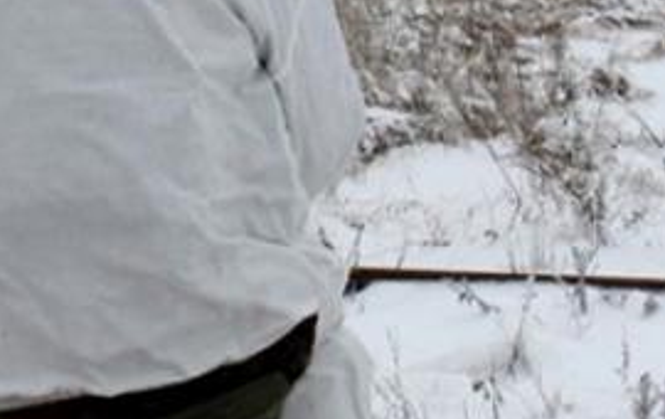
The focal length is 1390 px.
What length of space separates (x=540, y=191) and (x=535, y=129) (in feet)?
3.46

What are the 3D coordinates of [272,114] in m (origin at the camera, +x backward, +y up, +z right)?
(-2.13, 0.15, -0.09)

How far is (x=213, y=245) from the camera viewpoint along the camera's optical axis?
197 centimetres

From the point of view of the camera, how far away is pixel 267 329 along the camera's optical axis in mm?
2073

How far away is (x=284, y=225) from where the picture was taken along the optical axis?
2158 millimetres

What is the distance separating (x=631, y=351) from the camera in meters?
4.72

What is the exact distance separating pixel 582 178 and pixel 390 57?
3178 mm

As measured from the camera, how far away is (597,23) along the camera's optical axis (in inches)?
469

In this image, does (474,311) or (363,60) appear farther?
(363,60)

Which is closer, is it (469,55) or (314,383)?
(314,383)

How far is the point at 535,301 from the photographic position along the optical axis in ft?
16.9

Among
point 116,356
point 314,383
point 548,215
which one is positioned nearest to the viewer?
point 116,356

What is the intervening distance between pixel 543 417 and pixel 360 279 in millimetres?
1317

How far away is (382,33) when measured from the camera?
400 inches

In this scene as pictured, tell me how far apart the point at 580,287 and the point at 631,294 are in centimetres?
24

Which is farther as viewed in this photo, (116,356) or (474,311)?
(474,311)

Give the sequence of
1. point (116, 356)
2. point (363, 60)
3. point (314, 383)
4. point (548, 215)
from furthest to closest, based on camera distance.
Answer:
1. point (363, 60)
2. point (548, 215)
3. point (314, 383)
4. point (116, 356)

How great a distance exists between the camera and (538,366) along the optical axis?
15.2 feet

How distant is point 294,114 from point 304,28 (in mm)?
141

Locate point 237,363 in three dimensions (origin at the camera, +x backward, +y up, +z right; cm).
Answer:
(-209, -23, -14)

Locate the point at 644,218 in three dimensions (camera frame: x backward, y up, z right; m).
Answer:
(-6.36, -0.04, 1.42)

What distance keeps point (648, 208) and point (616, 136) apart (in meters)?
1.50

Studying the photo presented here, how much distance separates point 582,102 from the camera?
9.09 m
